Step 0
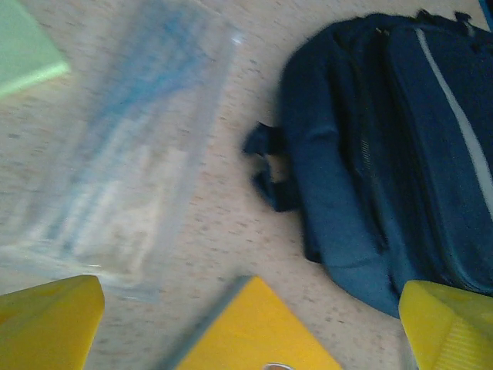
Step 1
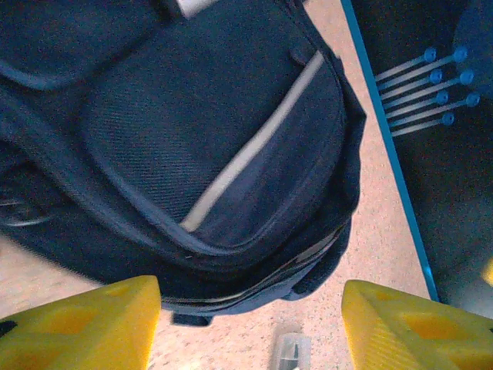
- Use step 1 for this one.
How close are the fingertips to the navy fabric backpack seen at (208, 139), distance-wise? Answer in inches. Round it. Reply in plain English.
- Distance from the fingertips to the navy fabric backpack seen at (208, 139): 6in.
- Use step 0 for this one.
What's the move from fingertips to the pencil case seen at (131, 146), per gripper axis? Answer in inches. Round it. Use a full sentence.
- Using the gripper's own axes, the move from the fingertips to the pencil case seen at (131, 146) is 3in to the left, 0in up and 5in forward.
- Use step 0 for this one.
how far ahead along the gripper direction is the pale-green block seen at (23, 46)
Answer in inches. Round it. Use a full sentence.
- The gripper's remaining advance to be level with the pale-green block seen at (23, 46) is 5in.
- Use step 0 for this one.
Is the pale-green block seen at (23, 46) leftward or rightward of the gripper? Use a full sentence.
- The side of the gripper that the pale-green block seen at (23, 46) is on is the left.
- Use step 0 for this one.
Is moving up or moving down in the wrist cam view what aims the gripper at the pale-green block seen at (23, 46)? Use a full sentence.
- Judging by the wrist camera, the tool tip reaches alignment with the pale-green block seen at (23, 46) by moving up.
